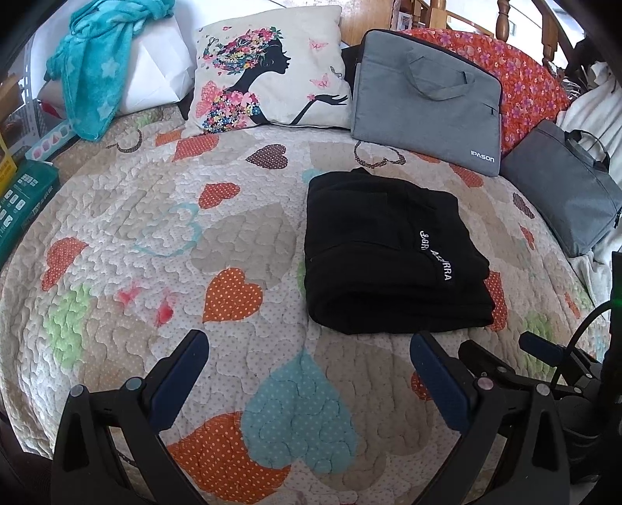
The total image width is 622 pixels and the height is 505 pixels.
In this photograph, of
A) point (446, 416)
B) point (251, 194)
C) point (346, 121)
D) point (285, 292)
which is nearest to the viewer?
point (446, 416)

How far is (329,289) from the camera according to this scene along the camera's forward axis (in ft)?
0.527

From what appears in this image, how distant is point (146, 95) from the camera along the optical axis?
15.46 inches

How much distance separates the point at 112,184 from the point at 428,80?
0.643 m

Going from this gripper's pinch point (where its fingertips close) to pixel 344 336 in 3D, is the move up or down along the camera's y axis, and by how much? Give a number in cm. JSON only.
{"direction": "down", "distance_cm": 2.6}

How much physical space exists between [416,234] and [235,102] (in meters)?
0.413

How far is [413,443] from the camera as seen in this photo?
12.7 centimetres

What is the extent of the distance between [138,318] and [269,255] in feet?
0.475

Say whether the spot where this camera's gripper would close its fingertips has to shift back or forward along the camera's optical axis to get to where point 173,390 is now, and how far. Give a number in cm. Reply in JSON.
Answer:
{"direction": "back", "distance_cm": 6.1}

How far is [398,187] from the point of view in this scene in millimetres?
234

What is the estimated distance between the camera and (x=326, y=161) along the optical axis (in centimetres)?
37.2

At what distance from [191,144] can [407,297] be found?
44.3 cm

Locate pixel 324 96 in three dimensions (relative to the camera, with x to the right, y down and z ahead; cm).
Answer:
(2.9, -32.6, 39.0)

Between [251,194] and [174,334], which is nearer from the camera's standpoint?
[174,334]

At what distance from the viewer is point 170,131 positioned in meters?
0.448

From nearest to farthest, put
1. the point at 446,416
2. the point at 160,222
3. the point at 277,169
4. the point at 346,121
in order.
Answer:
the point at 446,416 → the point at 160,222 → the point at 277,169 → the point at 346,121

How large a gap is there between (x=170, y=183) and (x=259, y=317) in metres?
0.270

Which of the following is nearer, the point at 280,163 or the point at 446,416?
the point at 446,416

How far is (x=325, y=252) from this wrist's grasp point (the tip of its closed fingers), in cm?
6.7

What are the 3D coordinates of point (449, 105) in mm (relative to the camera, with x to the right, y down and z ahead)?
(307, -342, 375)

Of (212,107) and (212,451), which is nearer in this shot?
(212,451)

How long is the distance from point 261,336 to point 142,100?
0.651m

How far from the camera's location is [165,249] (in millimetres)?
232

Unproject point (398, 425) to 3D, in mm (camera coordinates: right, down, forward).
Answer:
(66, 121, 138)

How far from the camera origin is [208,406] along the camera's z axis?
0.453 ft

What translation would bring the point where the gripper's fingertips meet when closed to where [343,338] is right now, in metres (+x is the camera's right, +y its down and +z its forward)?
(0.028, 0.027, 0.053)

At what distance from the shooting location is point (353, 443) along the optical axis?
130mm
